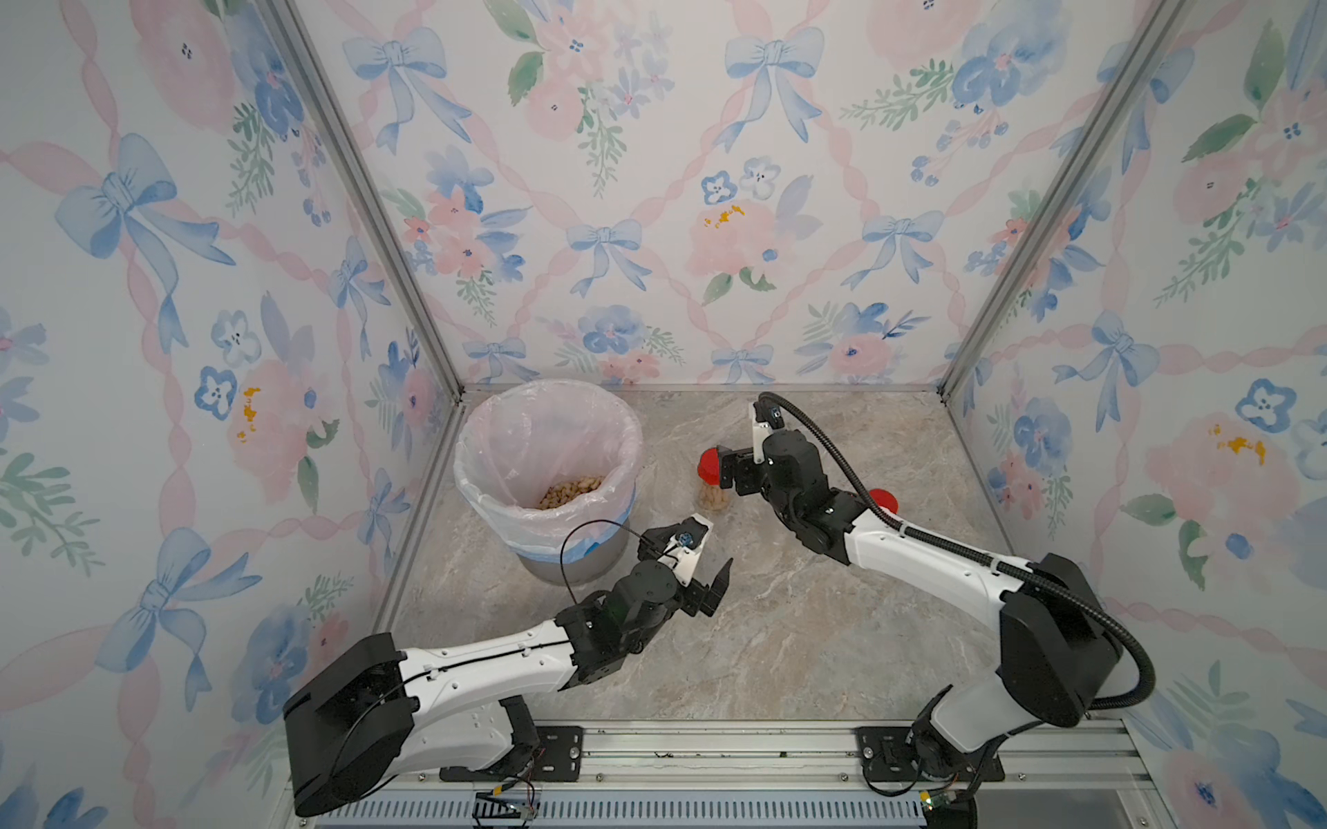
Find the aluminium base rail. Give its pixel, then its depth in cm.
(675, 776), 74.8 cm
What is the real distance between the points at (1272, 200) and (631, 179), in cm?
84.2
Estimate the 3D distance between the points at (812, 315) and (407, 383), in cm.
86.6
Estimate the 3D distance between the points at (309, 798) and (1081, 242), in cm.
126.8
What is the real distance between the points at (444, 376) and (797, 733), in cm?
102.5
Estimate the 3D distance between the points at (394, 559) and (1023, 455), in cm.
124.8
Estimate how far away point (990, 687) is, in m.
0.533
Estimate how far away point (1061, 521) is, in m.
0.915
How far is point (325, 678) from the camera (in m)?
0.456
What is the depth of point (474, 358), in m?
1.202
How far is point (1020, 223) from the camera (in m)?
0.954
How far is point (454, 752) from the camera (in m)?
0.564
